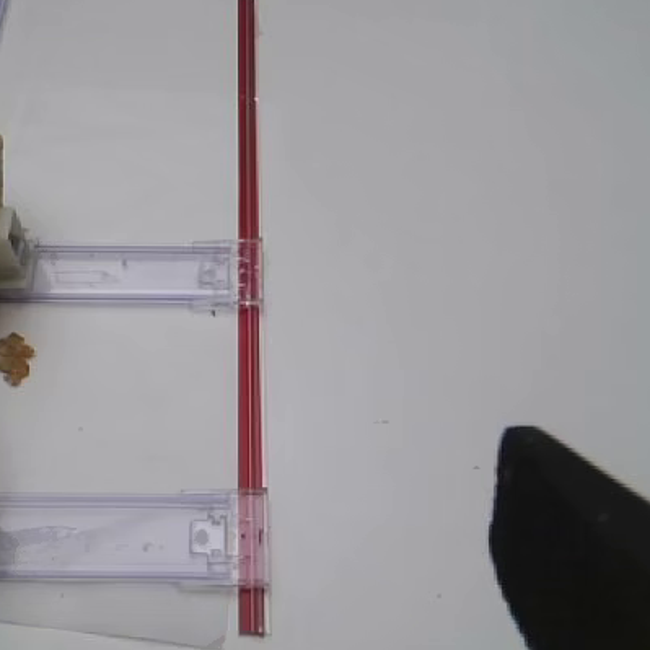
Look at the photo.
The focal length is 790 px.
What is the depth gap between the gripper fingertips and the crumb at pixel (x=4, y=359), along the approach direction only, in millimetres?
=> 219
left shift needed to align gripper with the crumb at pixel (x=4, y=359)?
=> yes
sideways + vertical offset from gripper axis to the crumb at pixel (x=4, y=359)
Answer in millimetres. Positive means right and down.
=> -97, 96
